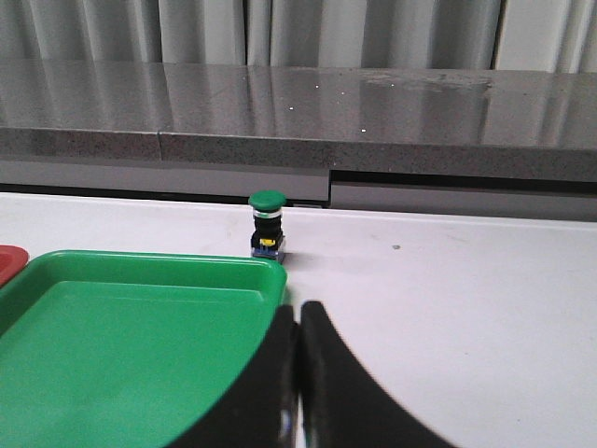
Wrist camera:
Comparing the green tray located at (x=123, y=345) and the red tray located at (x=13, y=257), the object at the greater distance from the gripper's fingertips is the red tray.
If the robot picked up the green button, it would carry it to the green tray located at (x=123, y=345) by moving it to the left in the frame.
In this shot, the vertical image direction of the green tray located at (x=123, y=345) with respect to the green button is down.
